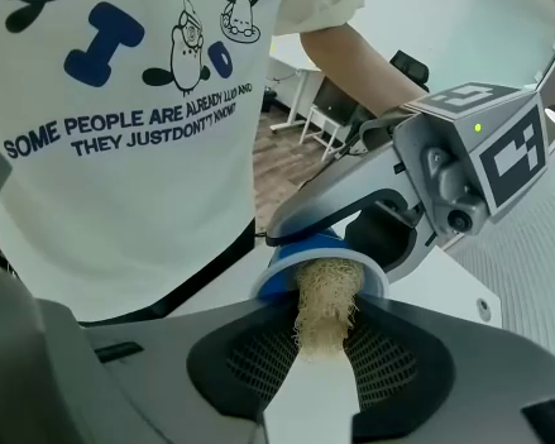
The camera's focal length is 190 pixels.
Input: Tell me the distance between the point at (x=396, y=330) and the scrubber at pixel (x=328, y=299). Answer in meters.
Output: About 0.037 m
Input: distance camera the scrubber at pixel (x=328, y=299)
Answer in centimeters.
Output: About 9.1 cm
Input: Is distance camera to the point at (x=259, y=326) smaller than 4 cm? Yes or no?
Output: No
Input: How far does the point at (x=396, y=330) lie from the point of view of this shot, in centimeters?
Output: About 5.8 cm
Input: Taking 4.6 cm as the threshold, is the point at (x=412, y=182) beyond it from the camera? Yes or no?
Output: Yes
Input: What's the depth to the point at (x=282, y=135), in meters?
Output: About 1.777 m
